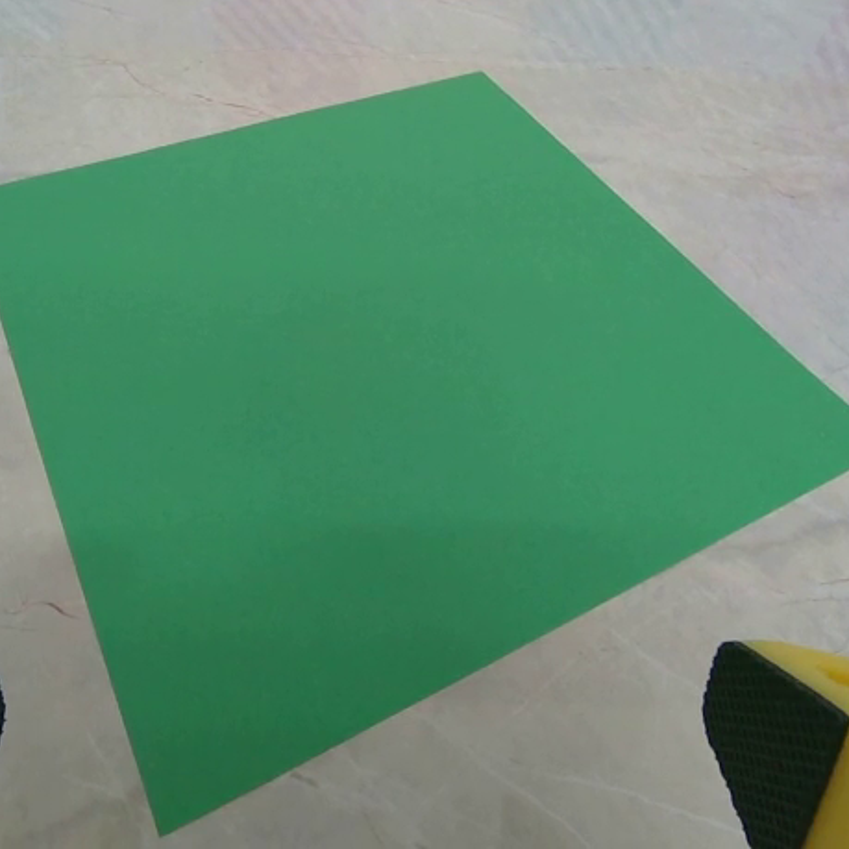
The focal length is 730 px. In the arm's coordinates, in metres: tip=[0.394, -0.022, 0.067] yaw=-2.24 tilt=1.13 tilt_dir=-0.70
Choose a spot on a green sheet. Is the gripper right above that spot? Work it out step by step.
Green sheet: pixel (385, 396)
Going straight down, the gripper lands at: (332, 773)
Gap right in the picture ≈ 0.013 m
Gap up in the picture ≈ 0.085 m
Picture right, in the arm's axes = (cos(yaw), sin(yaw)) = (cos(-2.24), sin(-2.24)) = (-0.620, -0.784)
Picture up, in the arm's axes = (-sin(yaw), cos(yaw)) = (0.784, -0.620)
Move = gap right × picture right + gap up × picture up = 0.013 × (-0.620, -0.784) + 0.085 × (0.784, -0.620) = (0.059, -0.063) m
New position = tip + move = (0.394, -0.022) + (0.059, -0.063) = (0.453, -0.085) m
Distance to move = √(0.059² + (-0.063)²) = 0.086 m
Lined up (within 0.02 m)? 0.086 ≥ 0.02, so no
